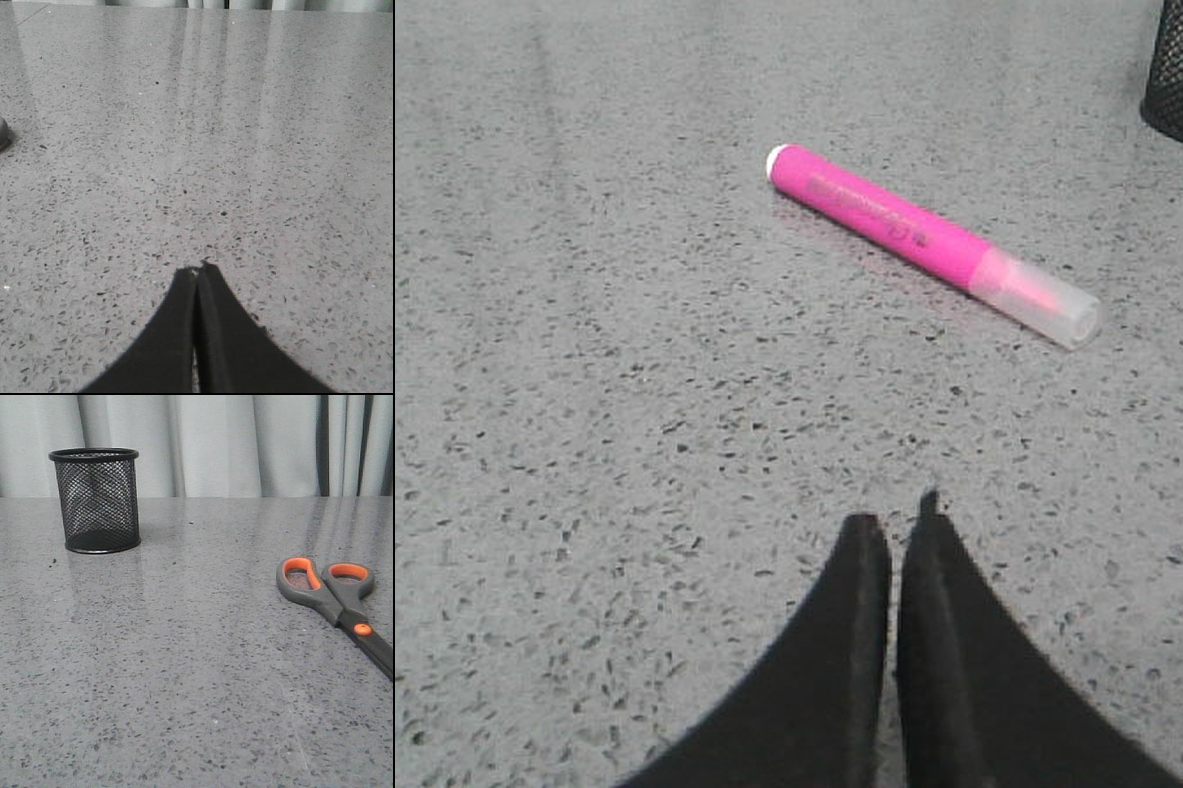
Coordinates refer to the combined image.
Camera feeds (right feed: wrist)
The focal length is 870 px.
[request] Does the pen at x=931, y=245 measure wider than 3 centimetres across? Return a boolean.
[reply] false
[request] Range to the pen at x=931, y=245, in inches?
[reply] 10 inches
